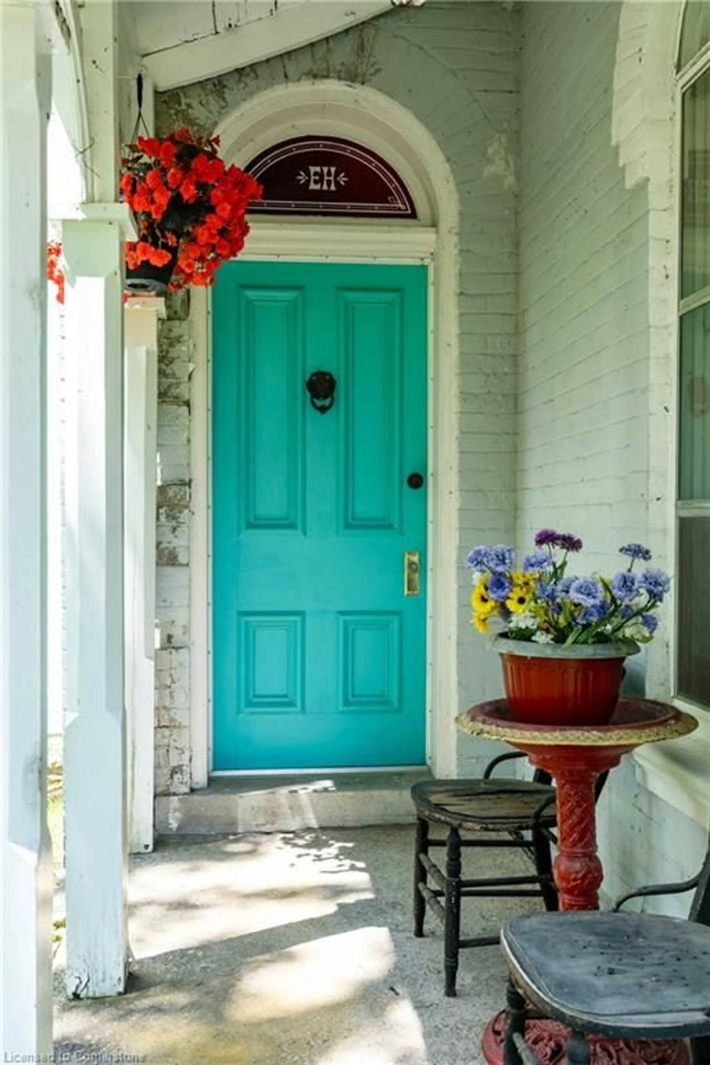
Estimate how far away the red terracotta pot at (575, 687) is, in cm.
202.0
